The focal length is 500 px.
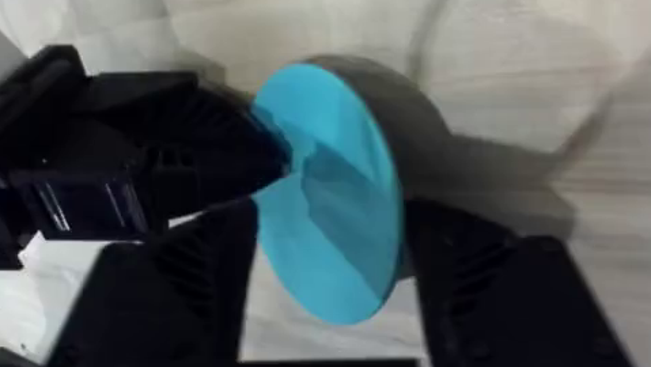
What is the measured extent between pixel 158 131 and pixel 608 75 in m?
0.178

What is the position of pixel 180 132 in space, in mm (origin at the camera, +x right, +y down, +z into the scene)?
(-65, -23, 222)

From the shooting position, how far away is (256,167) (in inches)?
8.62

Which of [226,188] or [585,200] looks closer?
[585,200]

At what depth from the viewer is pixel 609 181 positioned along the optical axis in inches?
6.83

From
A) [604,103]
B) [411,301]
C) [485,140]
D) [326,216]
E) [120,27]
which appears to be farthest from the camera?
[120,27]

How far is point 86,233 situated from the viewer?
0.206m

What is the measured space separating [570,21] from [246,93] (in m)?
0.150

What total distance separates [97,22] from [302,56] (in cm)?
15.0

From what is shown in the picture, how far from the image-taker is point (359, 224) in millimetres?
194

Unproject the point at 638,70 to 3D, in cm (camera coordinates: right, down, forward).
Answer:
(9.9, -3.6, 15.7)

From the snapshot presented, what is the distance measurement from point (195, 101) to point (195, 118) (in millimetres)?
14

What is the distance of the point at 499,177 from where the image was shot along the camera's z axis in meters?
0.195

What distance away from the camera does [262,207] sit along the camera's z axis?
25.7cm

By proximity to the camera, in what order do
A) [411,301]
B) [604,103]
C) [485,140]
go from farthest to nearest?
[411,301], [485,140], [604,103]

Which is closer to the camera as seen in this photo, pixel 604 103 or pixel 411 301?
pixel 604 103

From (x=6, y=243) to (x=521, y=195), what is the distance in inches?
8.14

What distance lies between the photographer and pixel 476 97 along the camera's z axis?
0.618 ft

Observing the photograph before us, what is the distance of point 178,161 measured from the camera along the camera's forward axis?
205mm

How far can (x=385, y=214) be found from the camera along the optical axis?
179mm

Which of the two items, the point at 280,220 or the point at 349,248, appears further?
the point at 280,220

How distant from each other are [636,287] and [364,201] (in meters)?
0.104

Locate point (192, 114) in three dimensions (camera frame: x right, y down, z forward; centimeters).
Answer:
(-6.2, -3.2, 23.3)
